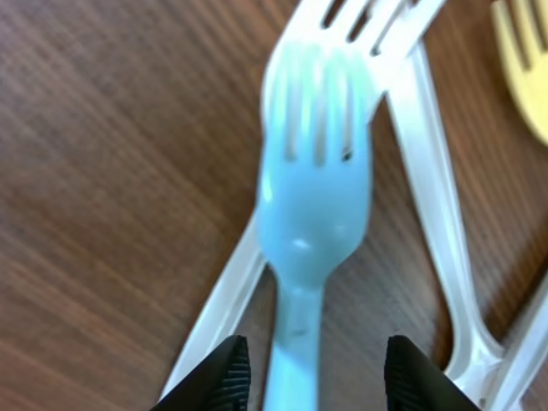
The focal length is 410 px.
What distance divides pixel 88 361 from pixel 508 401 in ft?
0.439

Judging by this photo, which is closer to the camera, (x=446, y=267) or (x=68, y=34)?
(x=68, y=34)

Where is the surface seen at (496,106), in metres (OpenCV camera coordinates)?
(0.057, -0.026, 0.098)

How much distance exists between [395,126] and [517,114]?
3.4 cm

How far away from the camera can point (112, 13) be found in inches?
3.35

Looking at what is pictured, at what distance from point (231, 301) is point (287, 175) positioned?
0.142 ft

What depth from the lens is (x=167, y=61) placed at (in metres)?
0.089

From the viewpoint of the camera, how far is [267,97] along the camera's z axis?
0.091 meters

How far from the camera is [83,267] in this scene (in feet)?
0.350

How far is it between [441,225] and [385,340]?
44mm

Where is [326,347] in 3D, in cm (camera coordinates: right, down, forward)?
(1.7, 4.4, 12.4)

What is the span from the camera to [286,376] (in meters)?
0.115

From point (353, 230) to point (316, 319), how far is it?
3.1 centimetres

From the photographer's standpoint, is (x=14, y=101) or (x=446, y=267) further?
(x=446, y=267)

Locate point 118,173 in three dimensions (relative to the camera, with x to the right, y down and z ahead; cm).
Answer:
(-3.5, -0.7, 9.8)

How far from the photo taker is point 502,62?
0.094 m

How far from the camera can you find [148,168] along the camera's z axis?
0.098 m

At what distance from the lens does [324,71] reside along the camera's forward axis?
84mm

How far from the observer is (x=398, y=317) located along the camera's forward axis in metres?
0.122

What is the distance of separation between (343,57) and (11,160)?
0.076m
